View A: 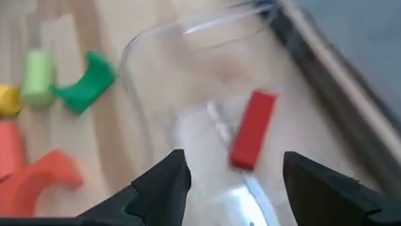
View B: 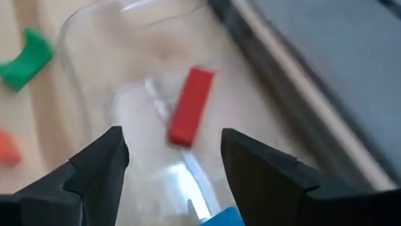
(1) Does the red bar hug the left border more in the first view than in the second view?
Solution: no
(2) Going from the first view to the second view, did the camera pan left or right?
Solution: right
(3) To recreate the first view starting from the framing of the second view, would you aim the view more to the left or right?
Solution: left
